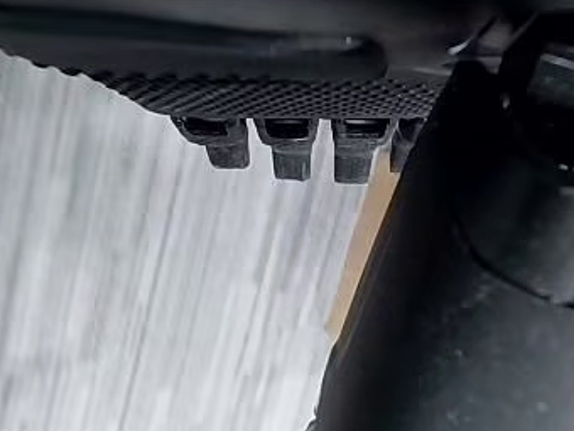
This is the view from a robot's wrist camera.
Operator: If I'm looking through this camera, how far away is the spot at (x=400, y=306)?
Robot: Roughly 2.7 inches.
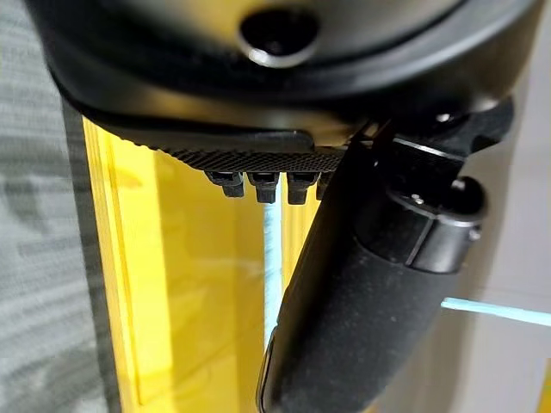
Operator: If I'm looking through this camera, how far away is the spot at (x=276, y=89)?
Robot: Roughly 2.0 inches.
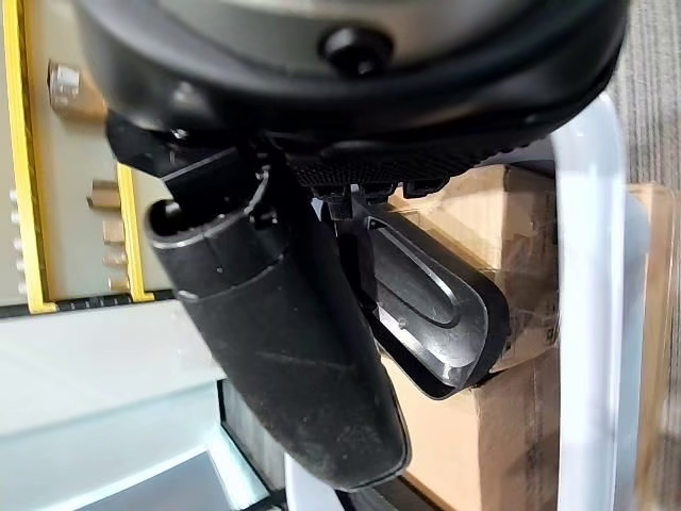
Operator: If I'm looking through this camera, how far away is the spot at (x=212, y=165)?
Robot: Roughly 2.3 inches.
